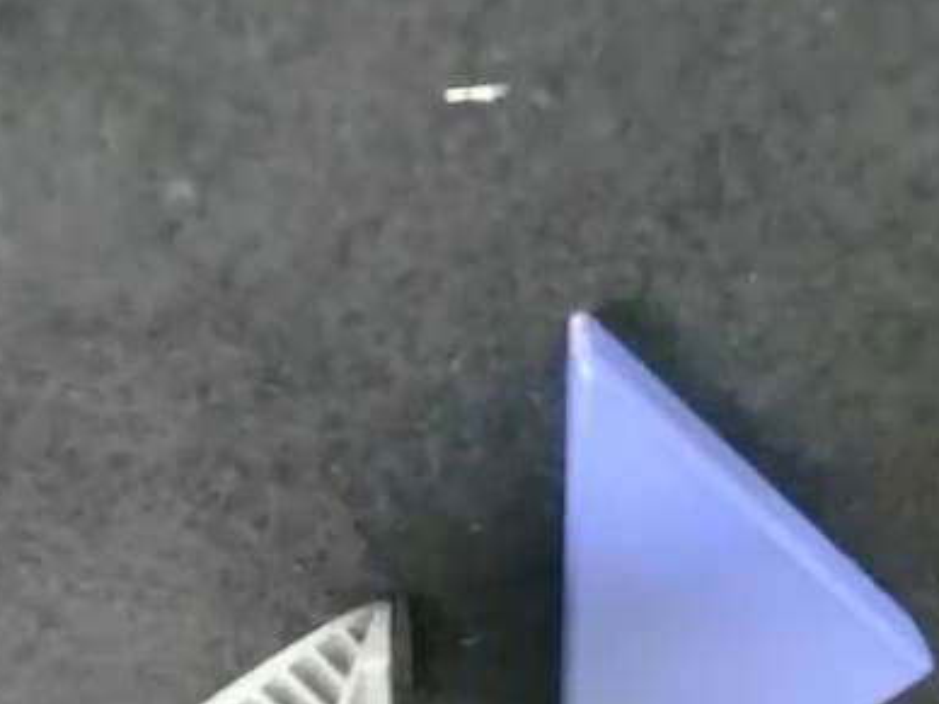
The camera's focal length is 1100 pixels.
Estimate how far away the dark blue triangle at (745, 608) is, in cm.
10.3
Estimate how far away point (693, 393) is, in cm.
9.6
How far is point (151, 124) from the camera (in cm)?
8.6
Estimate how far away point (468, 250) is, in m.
0.090
